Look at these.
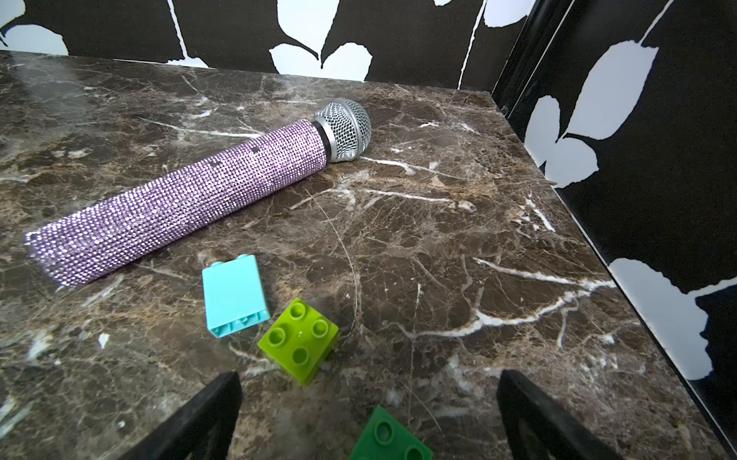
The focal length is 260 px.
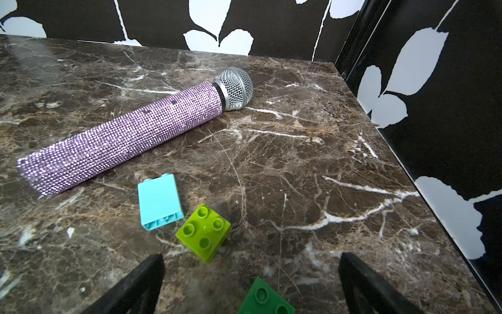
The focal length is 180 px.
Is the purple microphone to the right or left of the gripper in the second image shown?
left
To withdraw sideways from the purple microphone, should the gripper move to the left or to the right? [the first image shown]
right
